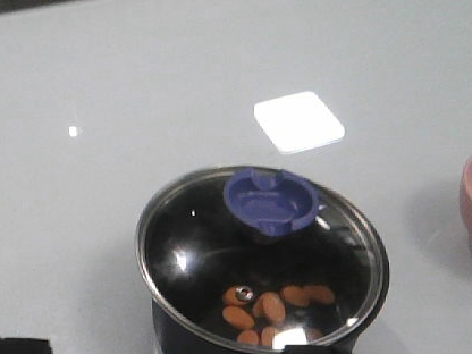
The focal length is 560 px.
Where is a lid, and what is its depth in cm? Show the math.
Location: (308, 288)
Edge pixels: (138, 259), (386, 259)
Span in pixels = 386 - 138 = 248 px
Actual span ≈ 17.5 cm
Depth = focal length · actual span / span in pixels = 560 · 17.5 / 248 = 39.5 cm
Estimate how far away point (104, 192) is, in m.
0.566
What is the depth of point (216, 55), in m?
0.735
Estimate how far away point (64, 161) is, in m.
0.597
